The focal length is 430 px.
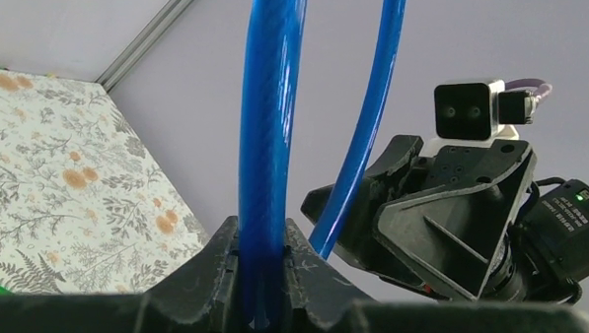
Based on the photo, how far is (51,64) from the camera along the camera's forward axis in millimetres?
771

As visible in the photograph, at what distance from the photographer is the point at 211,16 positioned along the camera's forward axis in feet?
2.849

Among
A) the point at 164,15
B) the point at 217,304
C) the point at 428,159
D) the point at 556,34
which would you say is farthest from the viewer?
the point at 164,15

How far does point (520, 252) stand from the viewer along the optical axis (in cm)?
31.5

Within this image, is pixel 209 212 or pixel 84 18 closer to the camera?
pixel 84 18

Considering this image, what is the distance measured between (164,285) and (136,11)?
85.2 centimetres

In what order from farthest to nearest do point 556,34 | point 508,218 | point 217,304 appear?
point 556,34, point 508,218, point 217,304

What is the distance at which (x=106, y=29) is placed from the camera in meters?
0.798

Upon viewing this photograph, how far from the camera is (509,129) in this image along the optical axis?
1.000ft

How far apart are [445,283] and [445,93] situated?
15.2 cm

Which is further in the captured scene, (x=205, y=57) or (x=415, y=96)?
(x=205, y=57)

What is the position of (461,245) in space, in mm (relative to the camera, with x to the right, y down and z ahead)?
(87, 42, 227)

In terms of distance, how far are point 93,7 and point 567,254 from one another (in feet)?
2.523

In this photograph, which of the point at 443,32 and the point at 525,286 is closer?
the point at 525,286

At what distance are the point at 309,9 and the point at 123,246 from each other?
546 mm

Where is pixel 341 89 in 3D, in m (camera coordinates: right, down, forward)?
(0.088, -0.146, 0.813)

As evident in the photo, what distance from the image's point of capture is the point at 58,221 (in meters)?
0.571

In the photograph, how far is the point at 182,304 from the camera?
72mm

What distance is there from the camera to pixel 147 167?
845 mm

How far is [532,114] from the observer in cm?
30.1

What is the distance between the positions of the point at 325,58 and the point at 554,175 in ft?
1.440

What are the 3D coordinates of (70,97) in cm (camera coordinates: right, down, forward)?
(-42.9, -13.3, 78.4)

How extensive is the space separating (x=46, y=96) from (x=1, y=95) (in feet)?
0.314
